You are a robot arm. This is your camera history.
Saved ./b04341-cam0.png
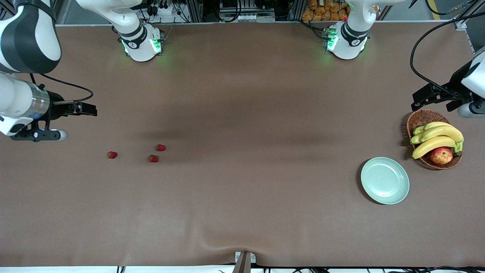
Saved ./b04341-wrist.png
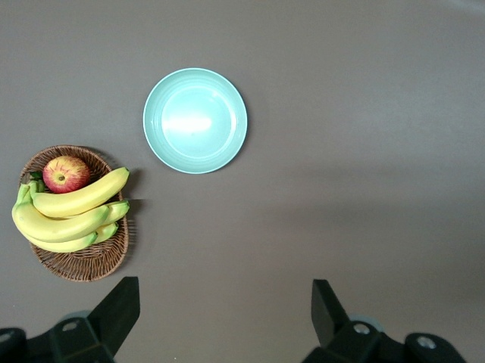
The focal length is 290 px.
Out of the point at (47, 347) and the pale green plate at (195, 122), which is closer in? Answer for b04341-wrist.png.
point at (47, 347)

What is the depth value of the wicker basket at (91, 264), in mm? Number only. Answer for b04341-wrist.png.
613

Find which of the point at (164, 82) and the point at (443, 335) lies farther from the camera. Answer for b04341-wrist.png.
point at (443, 335)

